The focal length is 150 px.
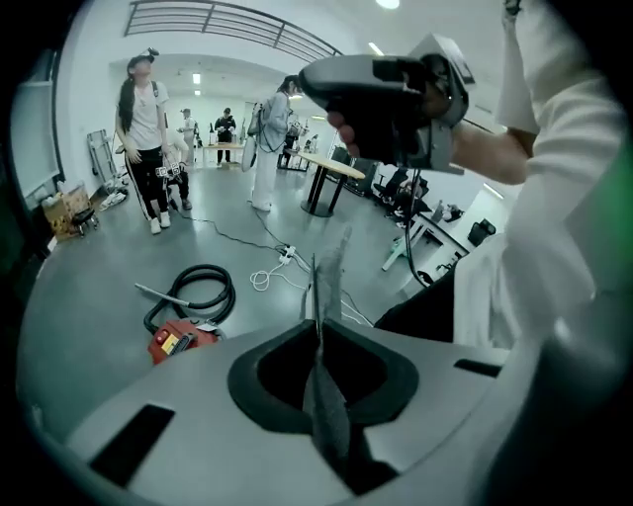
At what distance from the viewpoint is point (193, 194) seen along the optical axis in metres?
1.737

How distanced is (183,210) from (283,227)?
1.264 m

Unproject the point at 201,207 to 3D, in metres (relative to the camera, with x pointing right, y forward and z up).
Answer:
(-1.470, 1.565, 0.532)

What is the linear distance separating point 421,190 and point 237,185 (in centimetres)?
413.9

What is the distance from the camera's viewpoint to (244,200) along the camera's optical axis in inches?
78.15

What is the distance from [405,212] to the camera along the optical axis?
10.381ft

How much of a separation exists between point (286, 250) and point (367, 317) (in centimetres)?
93.0

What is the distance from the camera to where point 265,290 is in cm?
106.2

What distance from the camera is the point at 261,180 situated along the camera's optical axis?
1706mm

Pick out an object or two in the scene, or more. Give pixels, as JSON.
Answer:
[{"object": "vacuum cleaner", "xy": [179, 339]}]

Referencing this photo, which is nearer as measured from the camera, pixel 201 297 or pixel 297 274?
pixel 201 297

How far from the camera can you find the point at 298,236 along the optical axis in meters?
1.689

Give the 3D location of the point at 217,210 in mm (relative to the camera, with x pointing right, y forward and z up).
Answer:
(-1237, 1599, 469)

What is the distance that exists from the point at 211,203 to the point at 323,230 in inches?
61.73

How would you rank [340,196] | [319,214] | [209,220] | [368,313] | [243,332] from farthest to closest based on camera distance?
1. [340,196]
2. [319,214]
3. [209,220]
4. [368,313]
5. [243,332]

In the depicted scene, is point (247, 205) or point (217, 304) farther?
point (247, 205)

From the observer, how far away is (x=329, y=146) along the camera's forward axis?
4035 mm

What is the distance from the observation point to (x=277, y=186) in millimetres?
2752
